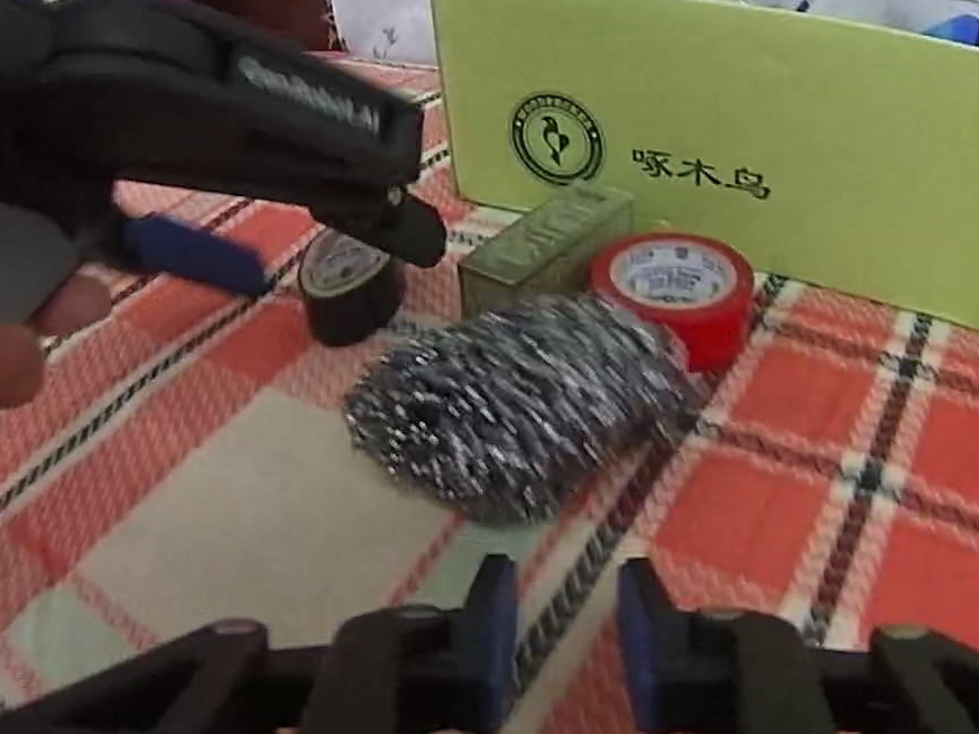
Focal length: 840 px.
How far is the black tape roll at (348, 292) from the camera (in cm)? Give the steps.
Physical size ≈ 3.2 cm
Edge pixels: (297, 275), (395, 315)
Size in the image = sqrt((395 - 297)^2 + (315 - 275)^2) = 106 px
Distance = focal length * physical size / size in the image = 840 * 3.2 / 106 = 25.4 cm
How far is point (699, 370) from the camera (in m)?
0.228
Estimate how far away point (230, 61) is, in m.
0.126
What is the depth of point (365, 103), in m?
0.156
